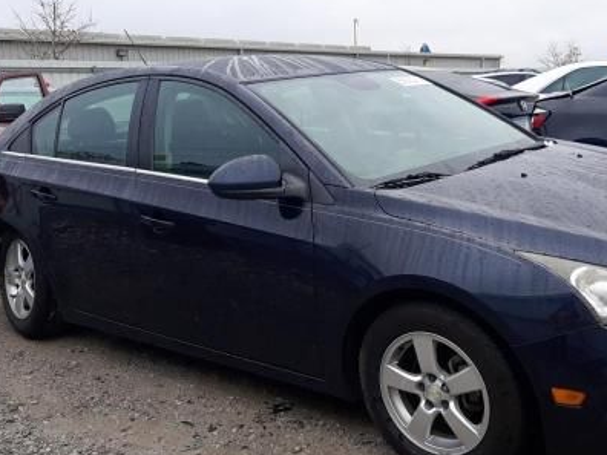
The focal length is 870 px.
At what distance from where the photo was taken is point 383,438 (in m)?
3.49

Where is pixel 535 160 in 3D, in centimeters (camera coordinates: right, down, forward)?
(106, -31, 394)

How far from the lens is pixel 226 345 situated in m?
3.93

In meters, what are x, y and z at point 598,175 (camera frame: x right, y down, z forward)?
(1.26, -0.22, 3.66)

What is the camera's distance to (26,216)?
16.2ft

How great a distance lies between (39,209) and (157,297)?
106cm

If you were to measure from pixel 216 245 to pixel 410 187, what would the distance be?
91 cm

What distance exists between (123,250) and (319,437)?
1.37m

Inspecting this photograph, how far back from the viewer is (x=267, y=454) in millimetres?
3573

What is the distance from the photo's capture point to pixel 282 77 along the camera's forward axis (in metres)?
4.16

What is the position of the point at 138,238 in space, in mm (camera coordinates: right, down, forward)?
(-773, 53, 4200)

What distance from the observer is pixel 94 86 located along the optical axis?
476 cm

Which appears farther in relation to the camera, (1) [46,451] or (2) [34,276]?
(2) [34,276]

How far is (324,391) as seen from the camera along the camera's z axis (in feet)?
11.9

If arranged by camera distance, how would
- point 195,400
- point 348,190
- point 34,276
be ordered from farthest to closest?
point 34,276
point 195,400
point 348,190

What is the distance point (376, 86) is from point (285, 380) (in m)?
1.53

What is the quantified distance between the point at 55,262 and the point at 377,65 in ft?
6.66

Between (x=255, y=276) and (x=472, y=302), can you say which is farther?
(x=255, y=276)

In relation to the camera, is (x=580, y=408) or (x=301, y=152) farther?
(x=301, y=152)

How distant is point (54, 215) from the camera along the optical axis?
4728mm

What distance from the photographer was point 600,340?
2.76 m

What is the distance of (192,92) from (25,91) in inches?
301

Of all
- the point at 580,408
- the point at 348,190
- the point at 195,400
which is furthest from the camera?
the point at 195,400
